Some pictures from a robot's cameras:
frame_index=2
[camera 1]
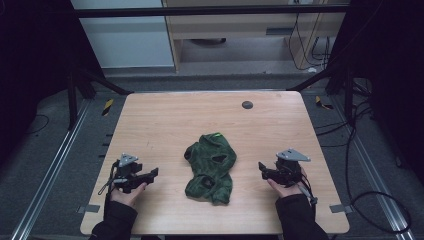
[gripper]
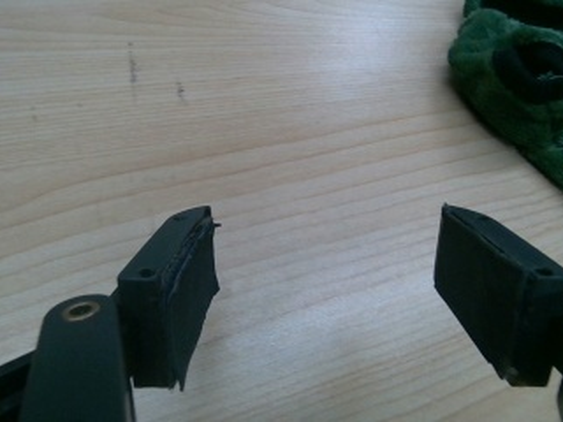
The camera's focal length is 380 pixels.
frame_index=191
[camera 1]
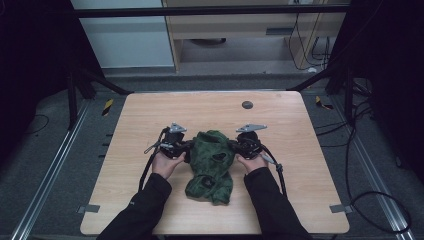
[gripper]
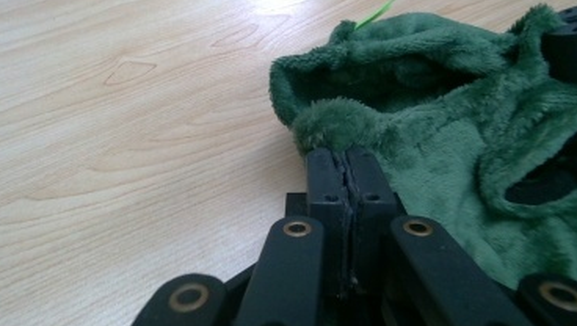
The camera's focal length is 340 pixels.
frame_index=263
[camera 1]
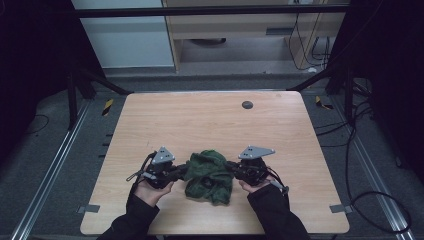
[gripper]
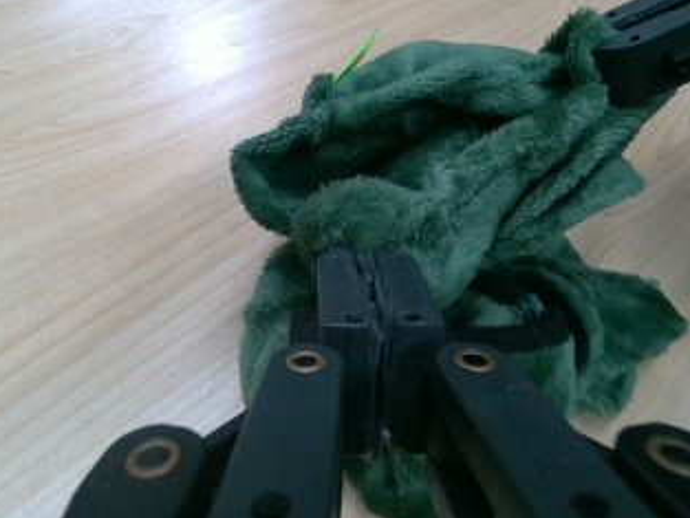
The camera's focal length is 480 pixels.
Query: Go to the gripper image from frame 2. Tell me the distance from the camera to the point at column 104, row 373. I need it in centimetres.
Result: 5.3
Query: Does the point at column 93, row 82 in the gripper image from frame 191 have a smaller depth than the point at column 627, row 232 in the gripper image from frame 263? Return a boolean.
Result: True
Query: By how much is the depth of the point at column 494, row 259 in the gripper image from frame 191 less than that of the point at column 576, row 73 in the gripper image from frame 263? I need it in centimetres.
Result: 2.4
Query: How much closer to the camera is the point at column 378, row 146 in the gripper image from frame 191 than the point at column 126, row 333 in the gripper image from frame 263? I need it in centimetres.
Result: 7.1
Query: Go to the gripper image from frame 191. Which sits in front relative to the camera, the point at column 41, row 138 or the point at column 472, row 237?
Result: point at column 472, row 237
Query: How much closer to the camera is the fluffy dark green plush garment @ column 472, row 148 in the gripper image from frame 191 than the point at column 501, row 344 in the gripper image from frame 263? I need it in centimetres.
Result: 2.5
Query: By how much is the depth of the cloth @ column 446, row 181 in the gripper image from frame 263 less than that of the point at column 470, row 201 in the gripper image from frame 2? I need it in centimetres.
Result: 4.3
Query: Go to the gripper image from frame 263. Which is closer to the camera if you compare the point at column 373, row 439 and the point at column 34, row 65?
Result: point at column 373, row 439
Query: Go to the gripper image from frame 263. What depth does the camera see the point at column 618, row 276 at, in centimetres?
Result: 20.0
